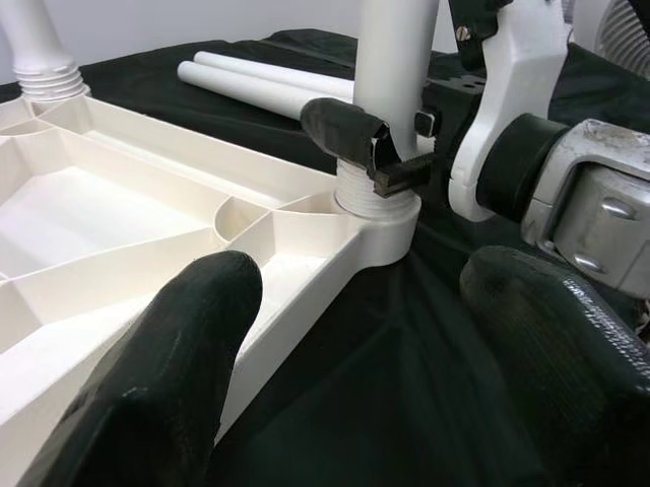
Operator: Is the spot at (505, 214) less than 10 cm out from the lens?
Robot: nope
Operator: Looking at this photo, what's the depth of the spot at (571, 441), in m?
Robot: 0.064 m
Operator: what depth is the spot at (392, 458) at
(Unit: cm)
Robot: 15.9 cm
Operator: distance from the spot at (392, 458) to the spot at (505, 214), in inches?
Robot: 4.3 in
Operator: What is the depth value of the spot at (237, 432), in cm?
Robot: 17.1 cm
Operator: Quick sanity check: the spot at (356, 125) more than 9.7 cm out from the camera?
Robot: yep
